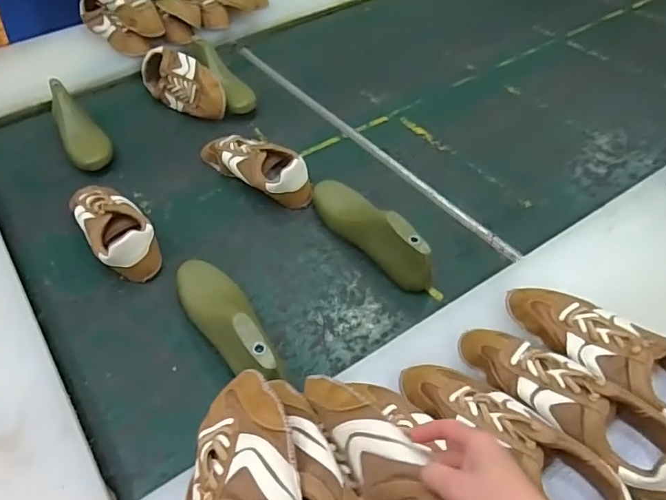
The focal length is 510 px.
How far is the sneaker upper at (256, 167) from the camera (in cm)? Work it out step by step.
Edges: (203, 146), (311, 202)
True size ≈ 21.3 cm
Size in pixels = √((311 - 203)² + (202 - 146)²) = 122 px
Depth = focal length · true size / size in pixels = 510 · 21.3 / 122 = 89.0 cm
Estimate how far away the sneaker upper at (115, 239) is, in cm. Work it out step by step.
Edges: (92, 185), (144, 282)
True size ≈ 17.3 cm
Size in pixels = √((144 - 92)² + (282 - 185)²) = 110 px
Depth = focal length · true size / size in pixels = 510 · 17.3 / 110 = 80.2 cm
